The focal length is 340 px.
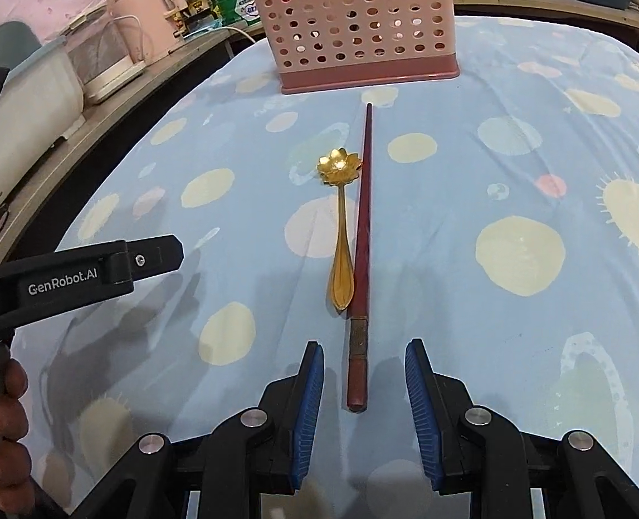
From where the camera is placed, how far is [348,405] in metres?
0.12

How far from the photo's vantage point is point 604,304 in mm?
115

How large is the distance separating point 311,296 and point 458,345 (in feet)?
0.24

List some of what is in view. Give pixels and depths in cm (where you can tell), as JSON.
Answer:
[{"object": "pink kettle", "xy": [144, 6]}, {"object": "dark red chopstick", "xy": [362, 238], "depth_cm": 17.8}, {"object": "counter", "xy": [611, 127], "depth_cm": 18.0}, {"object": "small gold spoon", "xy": [341, 221], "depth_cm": 19.2}, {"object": "pink basket", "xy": [355, 23], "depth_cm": 25.8}]

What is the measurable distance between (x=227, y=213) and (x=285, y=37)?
19.6cm

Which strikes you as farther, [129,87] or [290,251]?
[129,87]

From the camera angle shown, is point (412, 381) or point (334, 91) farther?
point (334, 91)

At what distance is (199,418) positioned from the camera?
14.1 cm

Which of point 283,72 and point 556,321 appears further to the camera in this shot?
point 283,72

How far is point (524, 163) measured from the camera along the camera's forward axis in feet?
0.59

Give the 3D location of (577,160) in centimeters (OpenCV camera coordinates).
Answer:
(16.4, -6.6, 17.1)

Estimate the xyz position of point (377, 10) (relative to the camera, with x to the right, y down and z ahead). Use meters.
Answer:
(0.043, -0.221, 0.244)

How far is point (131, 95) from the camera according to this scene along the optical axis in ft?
1.51

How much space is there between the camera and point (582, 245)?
0.446 feet

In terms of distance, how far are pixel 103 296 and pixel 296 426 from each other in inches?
3.16

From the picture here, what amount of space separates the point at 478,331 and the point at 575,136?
0.570 feet

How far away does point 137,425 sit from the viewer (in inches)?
5.71

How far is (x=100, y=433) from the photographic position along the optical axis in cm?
14.7
